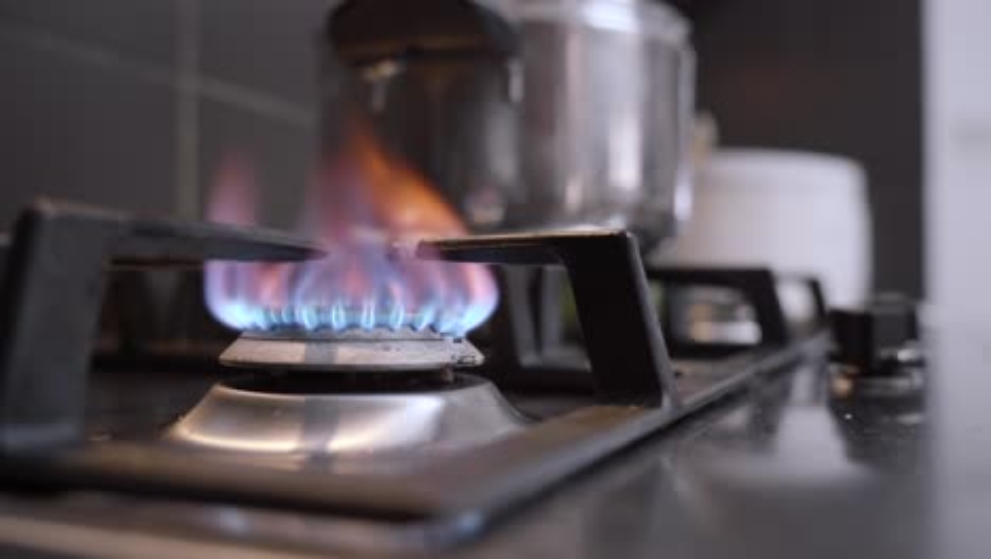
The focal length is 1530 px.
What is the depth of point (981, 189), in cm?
167.7
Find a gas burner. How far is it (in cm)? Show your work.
Position in the image: (346, 420)
Opposite edges: (168, 433), (524, 420)
Span in pixels = sqrt((524 - 168)^2 + (433 - 420)^2) = 356 px
True span ≈ 9.8 cm
Distance from the camera = focal length * true span / span in pixels = 1530 * 9.8 / 356 = 42.1 cm
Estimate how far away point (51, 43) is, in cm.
74.8
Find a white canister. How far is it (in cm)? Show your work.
Position in the image: (782, 219)
Opposite edges: (695, 202), (869, 236)
Span in pixels = sqrt((869 - 695)^2 + (236 - 202)^2) = 177 px
True span ≈ 14.2 cm
Distance from the camera = focal length * true span / span in pixels = 1530 * 14.2 / 177 = 122.7 cm
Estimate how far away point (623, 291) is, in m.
0.452
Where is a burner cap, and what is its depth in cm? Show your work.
Position in the image: (350, 350)
Opposite edges: (225, 350), (481, 354)
Span in pixels = sqrt((481 - 225)^2 + (354 - 350)^2) = 256 px
True span ≈ 7.4 cm
Distance from the camera = focal length * true span / span in pixels = 1530 * 7.4 / 256 = 44.2 cm
